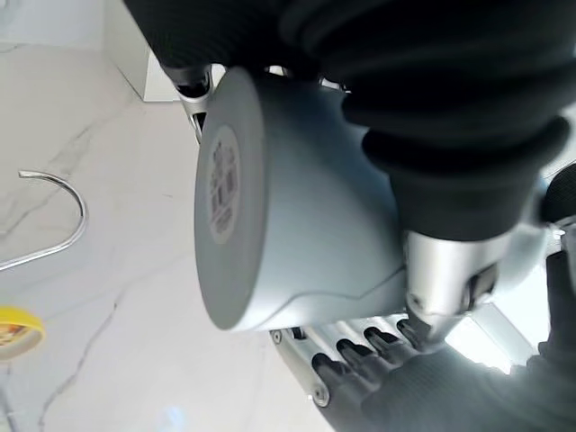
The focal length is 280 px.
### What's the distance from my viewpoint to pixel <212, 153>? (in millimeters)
99

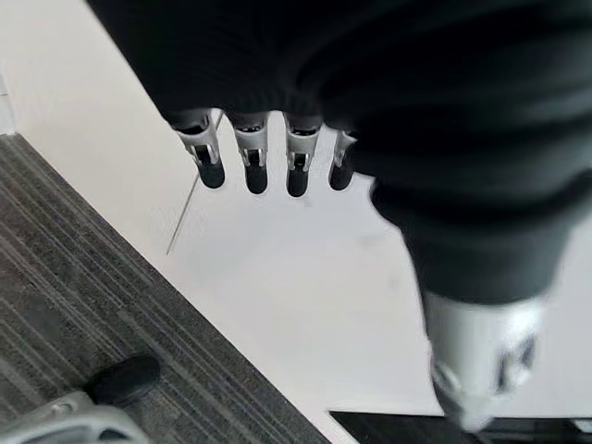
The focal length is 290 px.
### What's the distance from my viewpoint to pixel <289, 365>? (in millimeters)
527

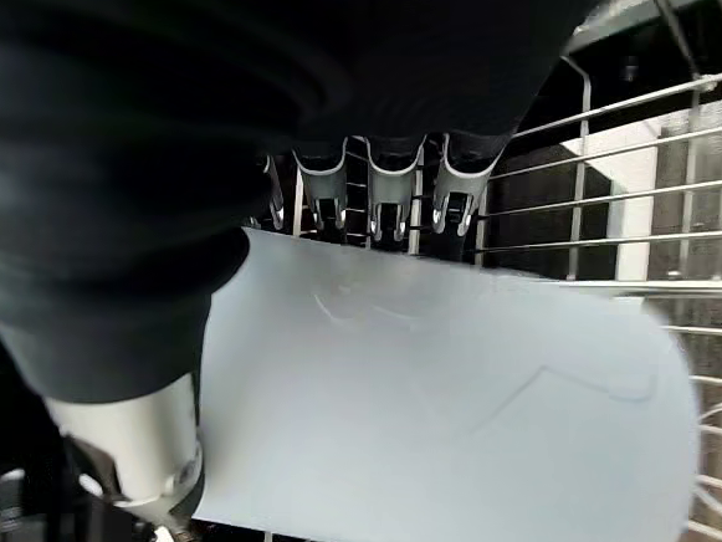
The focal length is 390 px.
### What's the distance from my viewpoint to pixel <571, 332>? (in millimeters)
126

